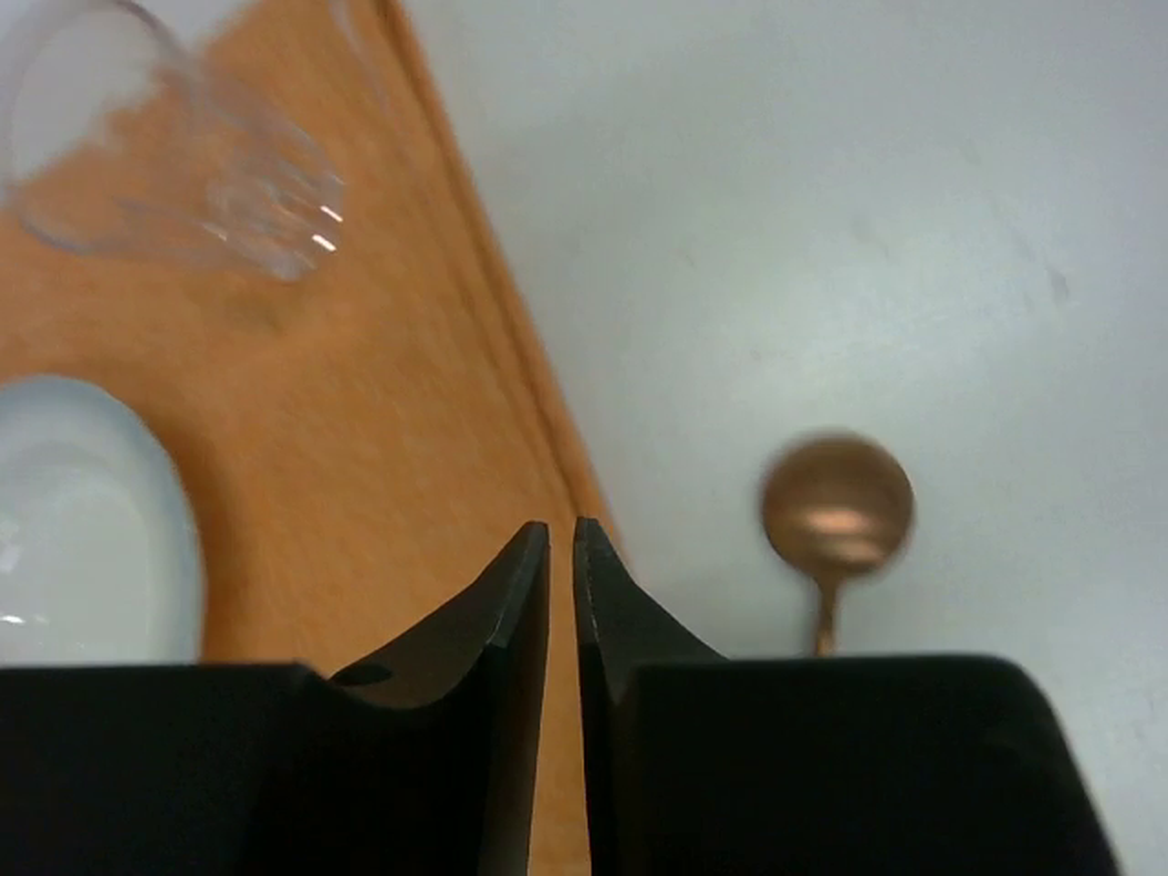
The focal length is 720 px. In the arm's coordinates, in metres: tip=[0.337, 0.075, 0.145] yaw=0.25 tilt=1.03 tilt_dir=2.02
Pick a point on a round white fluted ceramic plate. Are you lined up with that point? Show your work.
Round white fluted ceramic plate: at (99, 539)
Spot straight below the gripper: (676, 533)
Gap right in the picture ≈ -0.254 m
Gap up in the picture ≈ -0.002 m
Picture right, in the arm's axes = (cos(yaw), sin(yaw)) = (cos(0.25), sin(0.25)) = (0.969, 0.247)
Picture up, in the arm's axes = (-sin(yaw), cos(yaw)) = (-0.247, 0.969)
Move = gap right · picture right + gap up · picture up = -0.254 · (0.969, 0.247) + (-0.002) · (-0.247, 0.969) = (-0.246, -0.065) m
Target = tip + move = (0.337, 0.075) + (-0.246, -0.065) = (0.091, 0.010) m
Length of the move = √((-0.246)² + (-0.065)²) = 0.254 m
Lined up (within 0.02 m)? 0.254 ≥ 0.02, so no
